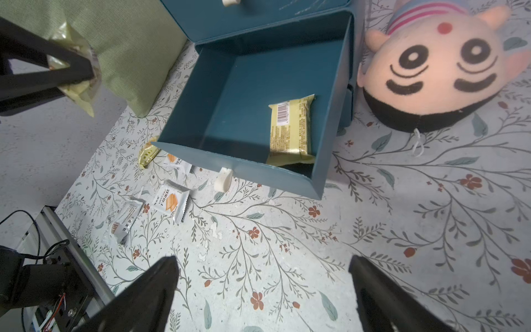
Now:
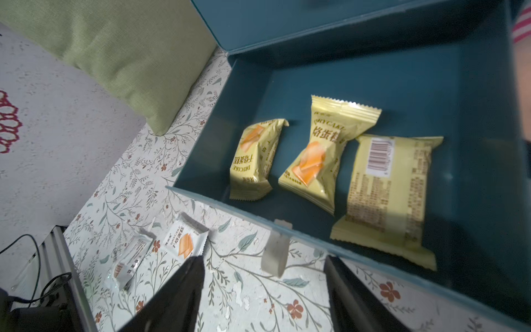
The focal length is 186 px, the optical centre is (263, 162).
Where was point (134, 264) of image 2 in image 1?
[128, 223]
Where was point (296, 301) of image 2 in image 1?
[255, 227]
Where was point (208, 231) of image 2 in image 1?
[189, 191]
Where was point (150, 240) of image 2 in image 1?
[140, 204]
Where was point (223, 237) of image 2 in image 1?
[202, 194]
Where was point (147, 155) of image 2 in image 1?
[130, 136]
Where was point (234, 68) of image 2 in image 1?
[200, 55]
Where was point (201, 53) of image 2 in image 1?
[177, 38]
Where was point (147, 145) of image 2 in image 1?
[130, 127]
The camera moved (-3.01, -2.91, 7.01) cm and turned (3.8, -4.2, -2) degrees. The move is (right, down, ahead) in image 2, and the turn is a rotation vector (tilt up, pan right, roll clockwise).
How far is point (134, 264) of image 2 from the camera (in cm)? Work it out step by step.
Same point in image 1: (128, 223)
Lens distortion: small, but non-square pixels can throw off triangulation
Estimated depth ≈ 31.0 cm
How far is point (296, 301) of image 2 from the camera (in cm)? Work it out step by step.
Same point in image 1: (255, 227)
Lens distortion: small, but non-square pixels can throw off triangulation
Estimated depth ≈ 19.2 cm
